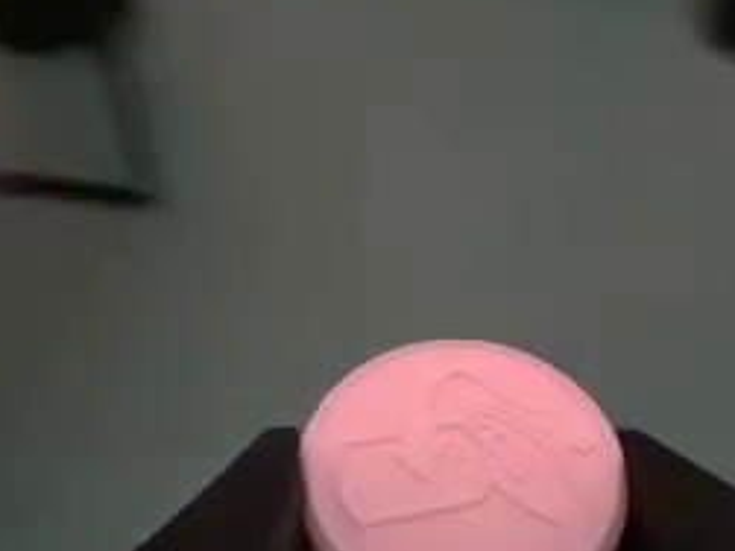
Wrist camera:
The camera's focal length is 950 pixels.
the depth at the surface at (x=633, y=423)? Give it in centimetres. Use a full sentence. The surface at (x=633, y=423) appears at a camera distance of 30.3 centimetres.
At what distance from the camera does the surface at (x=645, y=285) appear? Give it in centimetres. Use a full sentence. Seen from the camera, the surface at (x=645, y=285) lies at a depth of 34.2 centimetres.
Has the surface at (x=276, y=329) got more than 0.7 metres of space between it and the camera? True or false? false
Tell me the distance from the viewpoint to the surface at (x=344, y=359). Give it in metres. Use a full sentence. The surface at (x=344, y=359) has a depth from the camera of 0.328 metres.
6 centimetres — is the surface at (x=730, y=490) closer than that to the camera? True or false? false
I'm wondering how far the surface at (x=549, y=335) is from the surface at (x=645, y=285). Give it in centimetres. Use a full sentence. The 3D distance between the surface at (x=645, y=285) and the surface at (x=549, y=335) comes to 4.3 centimetres.
